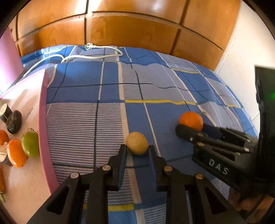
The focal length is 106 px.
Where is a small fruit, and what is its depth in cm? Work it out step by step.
Pixel: (136, 145)
Edges: (132, 132), (141, 155)
Size in the image = sqrt((141 - 132)^2 + (155 - 132)^2) = 25 px
Actual size: about 2.8 cm
Depth = focal length * actual size / size in the image = 106 * 2.8 / 25 = 11.9 cm
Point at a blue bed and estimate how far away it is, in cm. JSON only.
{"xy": [82, 118], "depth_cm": 14.1}
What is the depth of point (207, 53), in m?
0.411
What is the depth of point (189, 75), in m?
0.306
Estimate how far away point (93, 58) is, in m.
0.223
